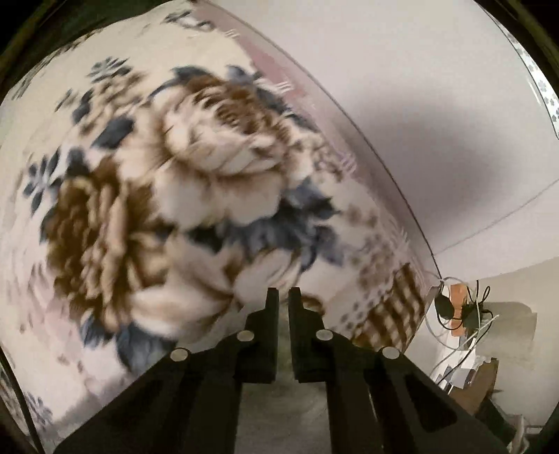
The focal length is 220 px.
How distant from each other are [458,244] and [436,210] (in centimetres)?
7.3

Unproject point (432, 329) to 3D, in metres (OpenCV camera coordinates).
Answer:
(0.297, 0.180, 0.322)

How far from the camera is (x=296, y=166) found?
0.684 feet

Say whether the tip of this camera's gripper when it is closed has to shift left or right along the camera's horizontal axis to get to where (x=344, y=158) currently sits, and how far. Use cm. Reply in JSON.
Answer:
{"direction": "right", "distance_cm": 7.8}

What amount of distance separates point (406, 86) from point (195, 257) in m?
0.298

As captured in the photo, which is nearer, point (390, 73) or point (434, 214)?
point (390, 73)

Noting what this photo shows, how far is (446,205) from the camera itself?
245 mm

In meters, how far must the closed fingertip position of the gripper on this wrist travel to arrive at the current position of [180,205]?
0.102

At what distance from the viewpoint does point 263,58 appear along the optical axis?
0.218 meters

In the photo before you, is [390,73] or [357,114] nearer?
[390,73]

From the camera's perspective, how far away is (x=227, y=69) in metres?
0.192

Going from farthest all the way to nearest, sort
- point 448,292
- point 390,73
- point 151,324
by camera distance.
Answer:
point 448,292 > point 390,73 > point 151,324

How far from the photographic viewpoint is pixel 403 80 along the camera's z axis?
7.11 inches

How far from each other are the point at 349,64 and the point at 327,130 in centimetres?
10.9

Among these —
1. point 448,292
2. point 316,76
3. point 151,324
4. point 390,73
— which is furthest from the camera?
point 448,292

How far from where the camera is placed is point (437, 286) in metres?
0.326

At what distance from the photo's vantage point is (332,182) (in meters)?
0.224

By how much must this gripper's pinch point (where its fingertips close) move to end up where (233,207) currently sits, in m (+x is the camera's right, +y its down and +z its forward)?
(-0.039, -0.060, 0.044)

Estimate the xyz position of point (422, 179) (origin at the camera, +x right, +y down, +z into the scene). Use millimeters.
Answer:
(201, -83, 253)

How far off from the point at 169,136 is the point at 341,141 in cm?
20.1

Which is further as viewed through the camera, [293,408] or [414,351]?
[414,351]

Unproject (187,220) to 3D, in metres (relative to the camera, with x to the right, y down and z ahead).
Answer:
(-0.073, -0.013, 0.157)

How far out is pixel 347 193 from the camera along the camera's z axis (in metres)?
0.231

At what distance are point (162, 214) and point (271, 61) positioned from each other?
0.247 metres

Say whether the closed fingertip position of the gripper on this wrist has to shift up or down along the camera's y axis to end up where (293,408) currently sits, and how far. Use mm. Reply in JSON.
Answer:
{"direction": "down", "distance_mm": 116}

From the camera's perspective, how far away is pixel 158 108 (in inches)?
6.23

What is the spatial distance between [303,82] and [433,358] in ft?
1.868
